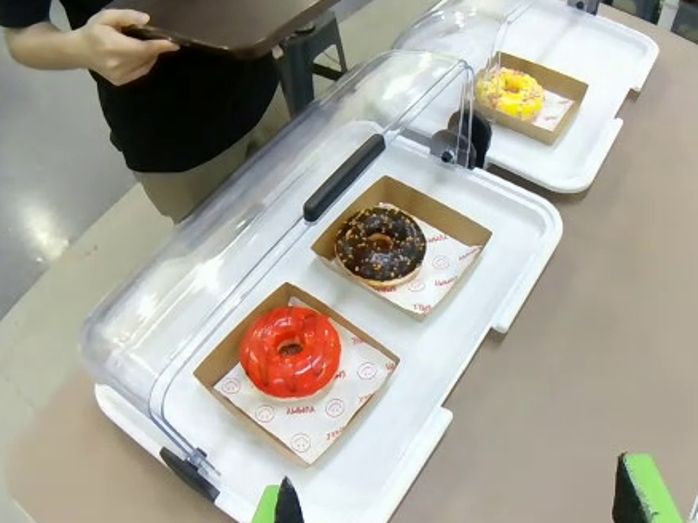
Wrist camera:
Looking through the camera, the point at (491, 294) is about 57.1 cm away.
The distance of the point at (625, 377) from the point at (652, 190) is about 27.8 cm.
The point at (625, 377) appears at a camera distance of 52.0 cm.
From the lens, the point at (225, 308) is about 37.1 cm away.
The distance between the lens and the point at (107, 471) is 48.8 cm.
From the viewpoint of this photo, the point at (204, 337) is 36.5 cm away.
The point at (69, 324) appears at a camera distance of 163.2 cm.
